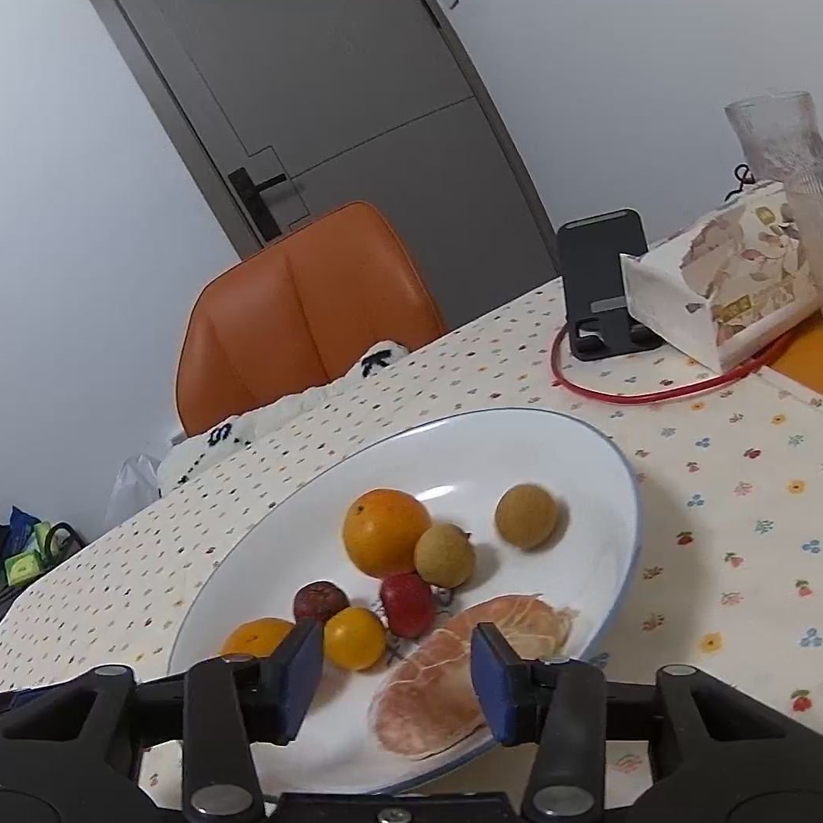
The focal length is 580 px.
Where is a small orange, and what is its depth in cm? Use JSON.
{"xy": [383, 525], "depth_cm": 25.4}
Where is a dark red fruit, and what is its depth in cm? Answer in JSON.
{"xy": [409, 603], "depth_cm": 22.0}
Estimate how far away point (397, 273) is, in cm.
70.6
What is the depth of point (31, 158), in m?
1.319
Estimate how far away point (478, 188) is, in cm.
159.3
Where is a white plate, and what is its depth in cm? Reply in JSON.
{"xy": [461, 462], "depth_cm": 28.9}
